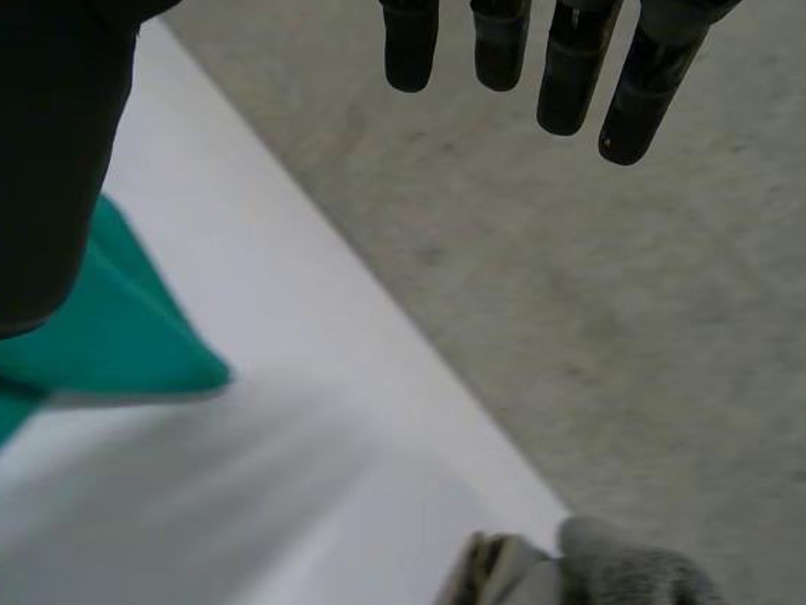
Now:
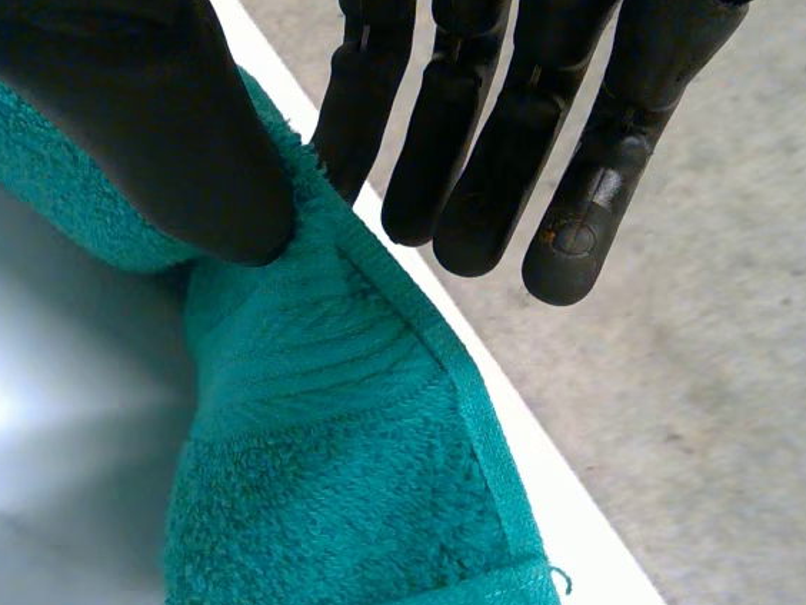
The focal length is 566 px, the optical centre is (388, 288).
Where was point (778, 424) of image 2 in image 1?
[660, 348]
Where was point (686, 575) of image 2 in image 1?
[592, 495]
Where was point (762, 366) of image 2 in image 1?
[644, 298]
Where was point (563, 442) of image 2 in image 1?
[478, 388]
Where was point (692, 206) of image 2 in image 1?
[574, 157]
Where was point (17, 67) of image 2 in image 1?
on the gripper
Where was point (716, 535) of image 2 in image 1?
[617, 455]
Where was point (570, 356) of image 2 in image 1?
[478, 307]
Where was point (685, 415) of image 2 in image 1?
[582, 349]
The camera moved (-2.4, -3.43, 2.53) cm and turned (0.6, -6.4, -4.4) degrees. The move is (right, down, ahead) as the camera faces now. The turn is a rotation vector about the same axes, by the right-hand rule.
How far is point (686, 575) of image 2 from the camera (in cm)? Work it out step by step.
Match in image 1: (592, 495)
Lens distortion: small
With the camera's turn undone = (592, 495) rotated by (-0.6, 6.4, 4.4) degrees = (650, 530)
Shift in y = 530 - 575 = -45 px
Pixels from centre = 530 - 288 = 242 px
Depth = (focal length × move down - pixels from centre × move ahead) / shift = (566 × (-3.43) - 242 × 2.53) / (-45) = (-1941.38 - 612.26) / (-45) = -2553.64 / (-45) = 56.7 cm
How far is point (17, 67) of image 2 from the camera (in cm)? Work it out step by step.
Match in image 1: it moves with the camera, so can't triangulate
Depth by eye ≈ 6.5 cm
